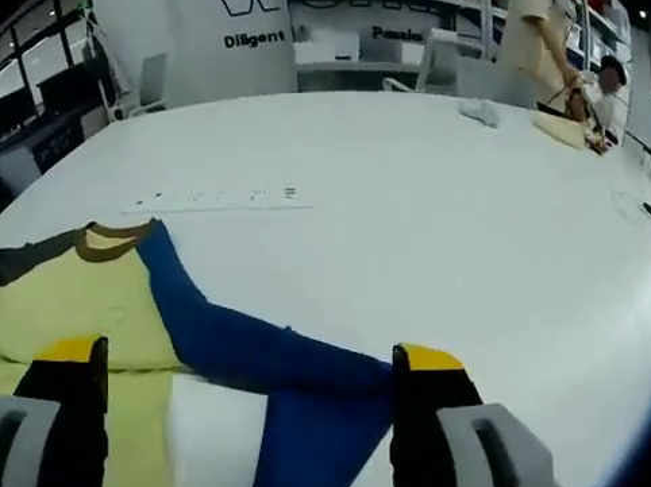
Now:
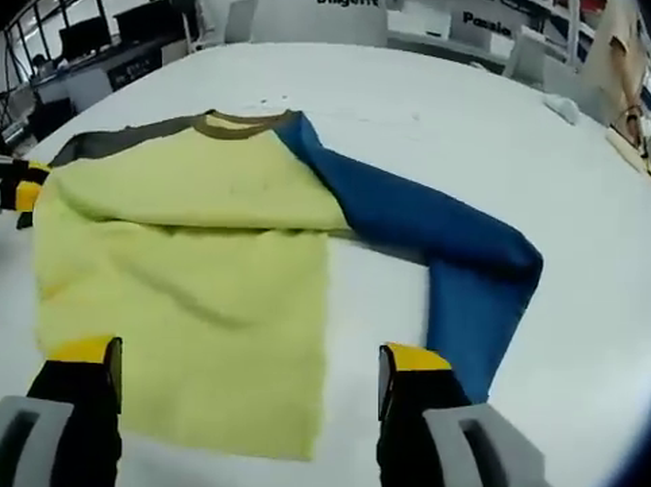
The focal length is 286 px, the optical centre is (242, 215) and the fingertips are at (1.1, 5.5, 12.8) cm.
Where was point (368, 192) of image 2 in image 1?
[199, 331]
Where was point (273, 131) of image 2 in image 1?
[135, 249]
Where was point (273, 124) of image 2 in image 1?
[138, 239]
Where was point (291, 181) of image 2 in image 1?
[144, 313]
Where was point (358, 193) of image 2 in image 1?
[191, 331]
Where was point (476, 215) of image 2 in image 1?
[316, 345]
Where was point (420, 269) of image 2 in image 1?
[260, 399]
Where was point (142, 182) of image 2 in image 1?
[35, 316]
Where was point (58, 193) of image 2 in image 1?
out of view
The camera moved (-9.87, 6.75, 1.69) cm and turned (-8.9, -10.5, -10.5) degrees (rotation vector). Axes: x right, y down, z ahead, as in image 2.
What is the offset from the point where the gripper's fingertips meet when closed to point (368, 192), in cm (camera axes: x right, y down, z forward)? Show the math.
Match in image 1: (199, 331)
Lens distortion: too large to triangulate
Depth ≈ 19.5 cm
Right of the camera ≈ 9.2 cm
Down from the camera ≈ -1.7 cm
From the fingertips = (right, down, depth) - fingertips = (9.2, -1.7, 19.5) - (1.1, 5.5, 12.8) = (8.1, -7.2, 6.7) cm
Is that point where the fingertips would close? no
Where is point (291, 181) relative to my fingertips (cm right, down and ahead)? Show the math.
Match in image 1: (144, 313)
Lens distortion: too large to triangulate
Depth ≈ 24.9 cm
Right of the camera = (x - centre x) × depth / focal length = (291 - 242) × 24.9 / 286 = 4.3 cm
Down from the camera = (y - centre y) × depth / focal length = (181 - 215) × 24.9 / 286 = -3.0 cm
From the fingertips = (right, down, depth) - fingertips = (4.3, -3.0, 24.9) - (1.1, 5.5, 12.8) = (3.2, -8.5, 12.1) cm
Is that point where the fingertips would close? no
